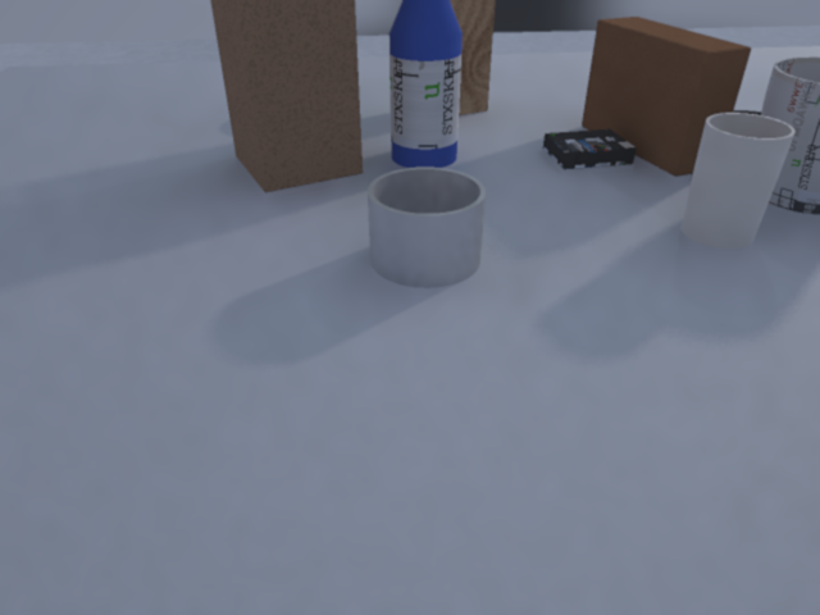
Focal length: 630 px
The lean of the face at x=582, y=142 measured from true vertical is 90 deg.
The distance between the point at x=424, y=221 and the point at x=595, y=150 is 20.1cm.
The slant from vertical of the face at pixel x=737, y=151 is 1 deg.
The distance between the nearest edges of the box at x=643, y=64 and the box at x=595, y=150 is 0.5cm.
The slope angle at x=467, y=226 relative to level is 90 deg.
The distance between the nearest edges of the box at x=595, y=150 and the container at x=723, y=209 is 8.6cm.
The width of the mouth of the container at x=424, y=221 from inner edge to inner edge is 5.4cm.
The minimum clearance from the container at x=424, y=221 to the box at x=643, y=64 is 17.6cm.
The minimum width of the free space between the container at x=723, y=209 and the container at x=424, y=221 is 12.1cm.
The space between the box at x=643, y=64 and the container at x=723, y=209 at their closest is 6.0cm.
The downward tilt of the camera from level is 34 deg.
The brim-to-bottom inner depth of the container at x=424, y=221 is 3.4cm.
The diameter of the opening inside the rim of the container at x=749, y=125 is 3.9cm.
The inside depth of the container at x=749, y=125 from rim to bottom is 5.6cm.
